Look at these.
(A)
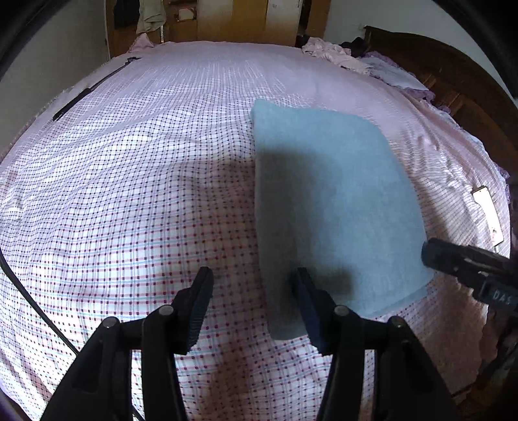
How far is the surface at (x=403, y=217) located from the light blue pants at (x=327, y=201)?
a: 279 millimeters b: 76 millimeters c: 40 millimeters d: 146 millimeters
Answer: b: 76 millimeters
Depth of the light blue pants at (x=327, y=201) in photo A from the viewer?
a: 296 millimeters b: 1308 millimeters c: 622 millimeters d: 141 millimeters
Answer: d: 141 millimeters
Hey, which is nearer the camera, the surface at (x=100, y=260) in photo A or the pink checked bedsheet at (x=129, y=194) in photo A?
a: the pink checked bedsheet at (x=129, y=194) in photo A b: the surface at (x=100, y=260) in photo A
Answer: b: the surface at (x=100, y=260) in photo A
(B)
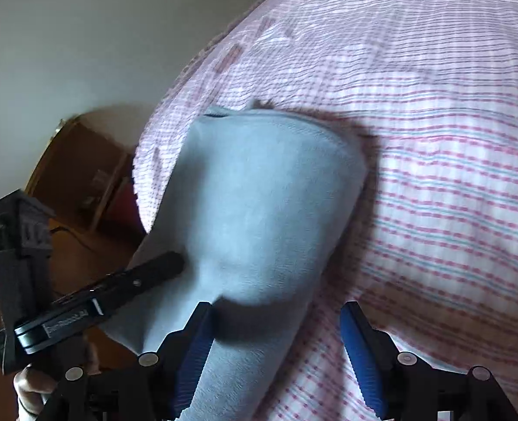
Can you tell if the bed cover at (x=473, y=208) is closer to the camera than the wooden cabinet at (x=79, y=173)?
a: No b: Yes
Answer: b: Yes
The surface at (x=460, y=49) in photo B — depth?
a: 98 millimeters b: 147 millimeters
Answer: a: 98 millimeters
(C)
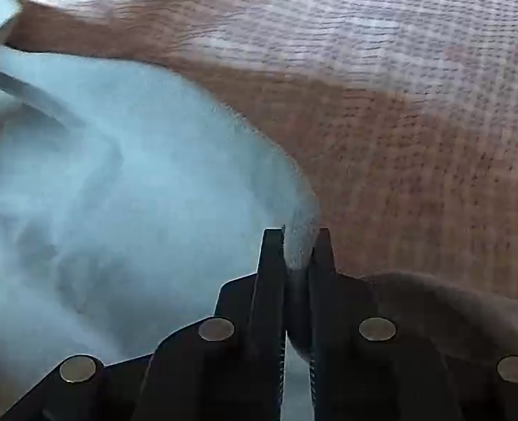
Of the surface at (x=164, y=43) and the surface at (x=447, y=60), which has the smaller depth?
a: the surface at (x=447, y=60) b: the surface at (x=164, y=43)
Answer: a: the surface at (x=447, y=60)
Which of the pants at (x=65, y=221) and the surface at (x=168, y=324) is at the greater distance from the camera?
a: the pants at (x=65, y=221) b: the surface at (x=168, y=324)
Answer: a: the pants at (x=65, y=221)
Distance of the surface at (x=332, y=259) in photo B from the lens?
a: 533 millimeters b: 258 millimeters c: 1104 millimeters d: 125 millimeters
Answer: d: 125 millimeters
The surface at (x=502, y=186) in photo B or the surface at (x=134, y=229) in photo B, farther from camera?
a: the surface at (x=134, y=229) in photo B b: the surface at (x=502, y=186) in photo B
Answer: a: the surface at (x=134, y=229) in photo B
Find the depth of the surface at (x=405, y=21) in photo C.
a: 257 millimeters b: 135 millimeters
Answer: a: 257 millimeters
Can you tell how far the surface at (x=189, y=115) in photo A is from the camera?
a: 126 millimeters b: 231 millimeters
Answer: b: 231 millimeters
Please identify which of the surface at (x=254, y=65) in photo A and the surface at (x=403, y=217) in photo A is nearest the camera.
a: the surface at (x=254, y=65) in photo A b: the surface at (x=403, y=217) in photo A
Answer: b: the surface at (x=403, y=217) in photo A
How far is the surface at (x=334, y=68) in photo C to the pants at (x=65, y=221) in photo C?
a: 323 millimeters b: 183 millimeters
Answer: b: 183 millimeters
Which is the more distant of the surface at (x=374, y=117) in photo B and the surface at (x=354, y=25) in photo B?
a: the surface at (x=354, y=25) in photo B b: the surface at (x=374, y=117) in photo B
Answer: a: the surface at (x=354, y=25) in photo B
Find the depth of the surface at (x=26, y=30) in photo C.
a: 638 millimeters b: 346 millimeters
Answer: b: 346 millimeters
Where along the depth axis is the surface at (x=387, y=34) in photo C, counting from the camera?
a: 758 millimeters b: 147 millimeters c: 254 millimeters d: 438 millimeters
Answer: c: 254 millimeters
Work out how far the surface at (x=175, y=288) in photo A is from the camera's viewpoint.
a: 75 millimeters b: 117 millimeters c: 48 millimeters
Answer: b: 117 millimeters
